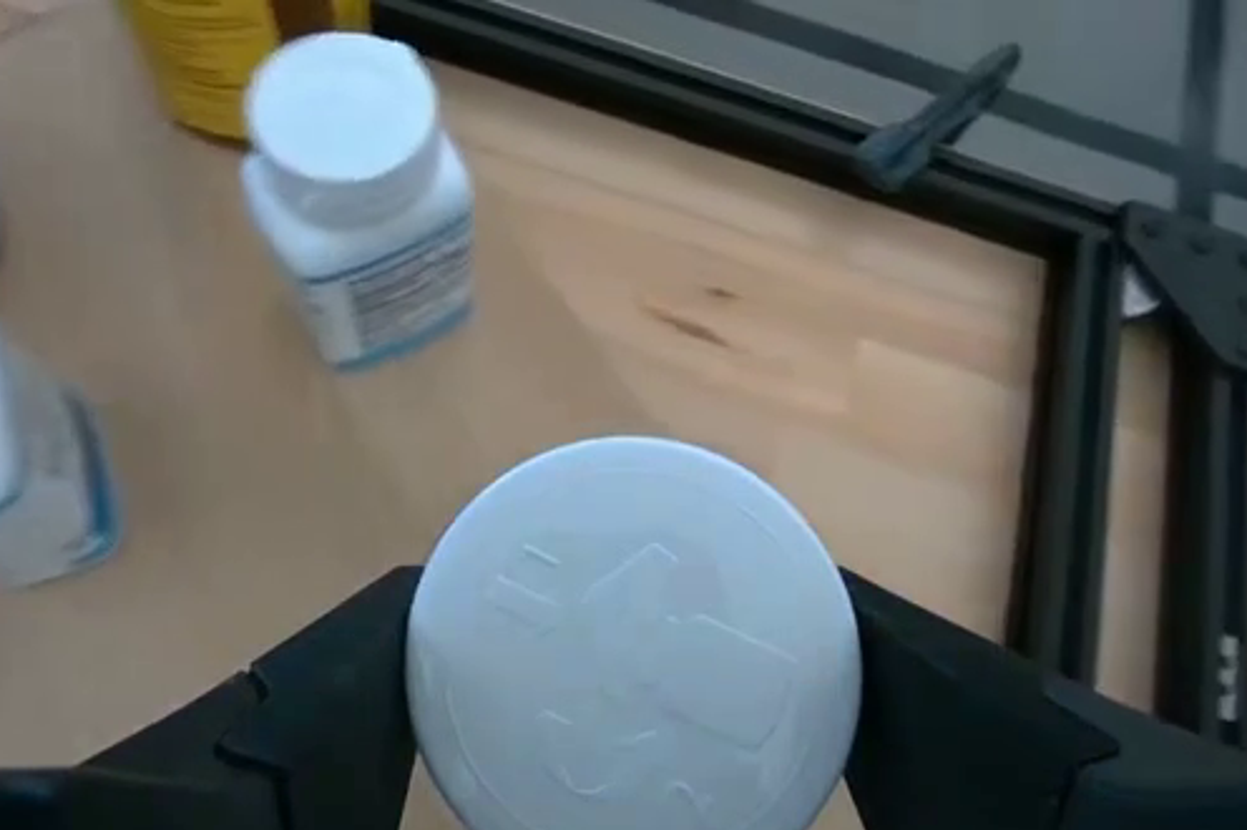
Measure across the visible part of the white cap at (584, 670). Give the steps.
Actual size ~ 4.8 cm
Opposite edges: (408, 670), (858, 670)
Size in the image = 858 - 408 = 450 px
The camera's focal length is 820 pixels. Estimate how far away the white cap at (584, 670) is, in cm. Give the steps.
Distance = focal length * actual size / size in the image = 820 * 4.8 / 450 = 8.7 cm
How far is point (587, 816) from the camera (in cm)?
8.5
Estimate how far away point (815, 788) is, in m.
0.08
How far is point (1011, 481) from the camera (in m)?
0.30
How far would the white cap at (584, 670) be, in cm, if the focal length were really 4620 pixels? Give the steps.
Distance = focal length * actual size / size in the image = 4620 * 4.8 / 450 = 49.3 cm
